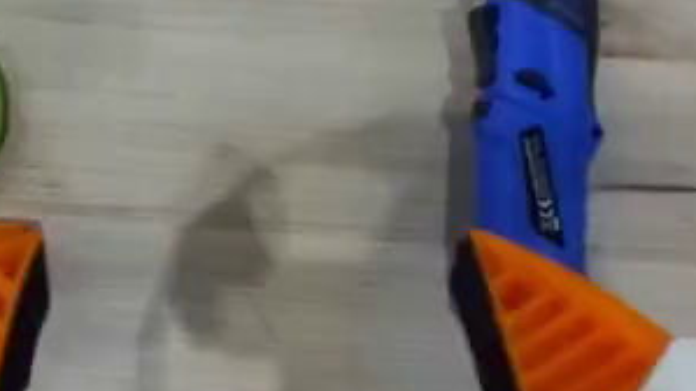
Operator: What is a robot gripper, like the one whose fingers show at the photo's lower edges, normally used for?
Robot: It is used for grasping and holding objects.
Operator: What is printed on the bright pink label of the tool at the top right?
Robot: The label is black, not pink.
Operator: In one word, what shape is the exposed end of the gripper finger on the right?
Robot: Triangular
Operator: The point at column 336, row 261 from the spot @ column 536, row 66, distance? (Unit: metres) Format: JSON
Robot: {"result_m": 0.123}
